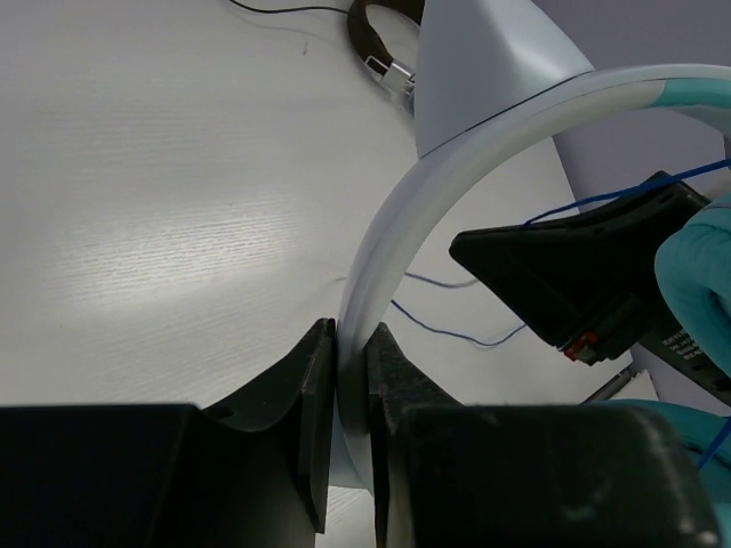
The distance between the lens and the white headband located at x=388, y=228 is 0.12 metres.
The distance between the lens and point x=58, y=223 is 0.31 metres.
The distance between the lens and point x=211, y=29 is 0.43 metres.
